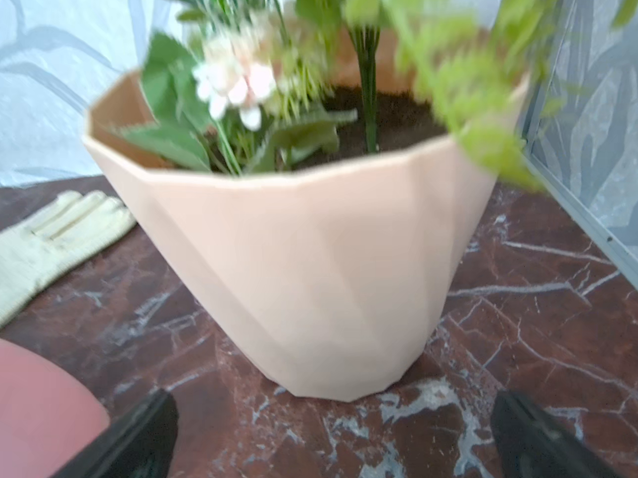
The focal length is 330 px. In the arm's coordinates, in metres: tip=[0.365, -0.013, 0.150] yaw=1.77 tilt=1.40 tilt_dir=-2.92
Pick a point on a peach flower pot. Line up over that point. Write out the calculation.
Peach flower pot: pixel (322, 272)
Spot straight below the gripper: below the picture
Error right in the picture ≈ -0.002 m
Error up in the picture ≈ 0.034 m
Picture right, in the arm's axes = (cos(yaw), sin(yaw)) = (cos(1.77), sin(1.77)) = (-0.198, 0.980)
Picture up, in the arm's axes = (-sin(yaw), cos(yaw)) = (-0.980, -0.198)
Move = error right * picture right + error up * picture up = -0.002 * (-0.198, 0.980) + 0.034 * (-0.980, -0.198) = (-0.033, -0.009) m
Goal = tip + move = (0.365, -0.013) + (-0.033, -0.009) = (0.332, -0.022) m
Distance to move = sqrt((-0.033)^2 + (-0.009)^2) = 0.034 m
Lined up to begin with (within 0.02 m)? 0.034 >= 0.02, so no
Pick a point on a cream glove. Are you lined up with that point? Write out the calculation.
Cream glove: pixel (13, 253)
Spot straight below the gripper: below the picture
Error right in the picture ≈ -0.369 m
Error up in the picture ≈ 0.219 m
Picture right, in the arm's axes = (cos(yaw), sin(yaw)) = (cos(1.77), sin(1.77)) = (-0.198, 0.980)
Picture up, in the arm's axes = (-sin(yaw), cos(yaw)) = (-0.980, -0.198)
Move = error right * picture right + error up * picture up = -0.369 * (-0.198, 0.980) + 0.219 * (-0.980, -0.198) = (-0.142, -0.405) m
Goal = tip + move = (0.365, -0.013) + (-0.142, -0.405) = (0.223, -0.418) m
Distance to move = sqrt((-0.142)^2 + (-0.405)^2) = 0.429 m
Lined up (within 0.02 m)? 0.429 >= 0.02, so no
